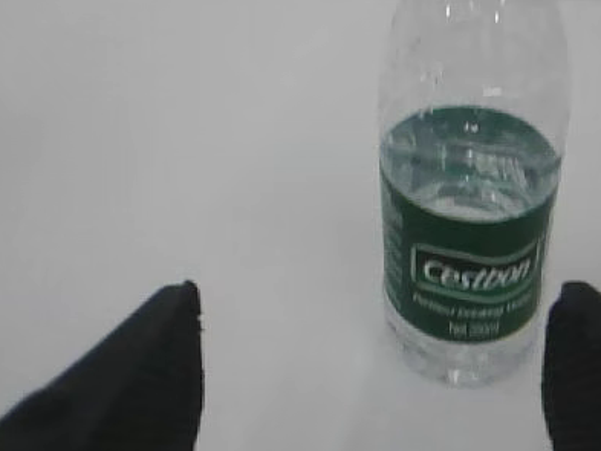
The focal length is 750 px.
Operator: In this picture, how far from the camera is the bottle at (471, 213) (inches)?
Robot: 8.5 inches.
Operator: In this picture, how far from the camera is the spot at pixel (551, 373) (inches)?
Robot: 4.5 inches.
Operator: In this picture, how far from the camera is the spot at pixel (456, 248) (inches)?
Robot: 8.9 inches.
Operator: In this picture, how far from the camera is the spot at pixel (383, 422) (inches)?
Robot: 10.4 inches.
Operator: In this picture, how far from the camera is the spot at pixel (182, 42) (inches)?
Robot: 19.4 inches.
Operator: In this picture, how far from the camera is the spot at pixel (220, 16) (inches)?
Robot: 20.4 inches.
